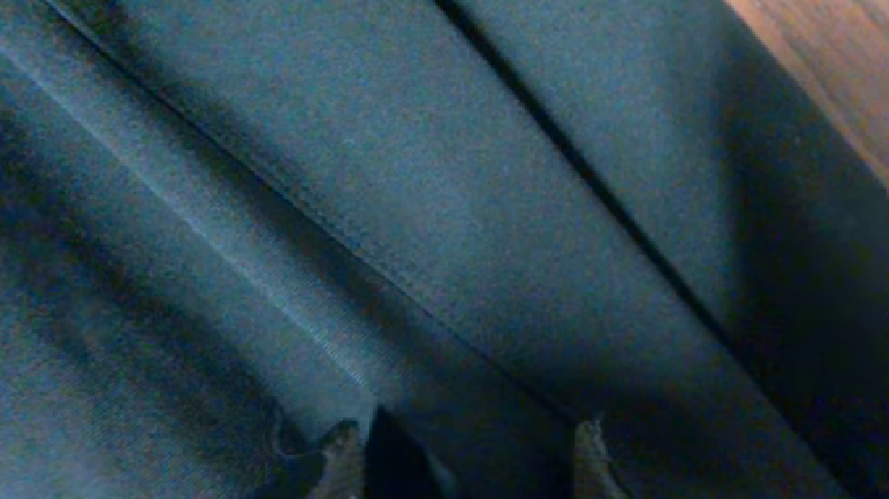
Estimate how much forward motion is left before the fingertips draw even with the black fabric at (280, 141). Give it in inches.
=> around 1.3 in
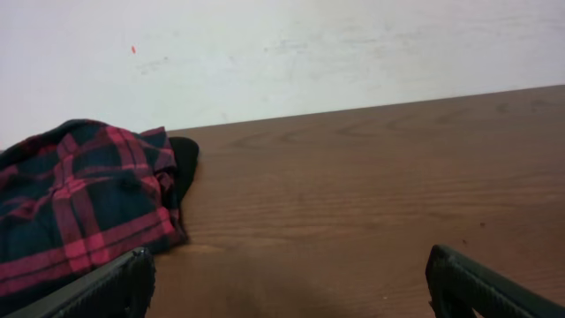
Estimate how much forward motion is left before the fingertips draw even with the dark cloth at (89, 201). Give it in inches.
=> around 5.8 in
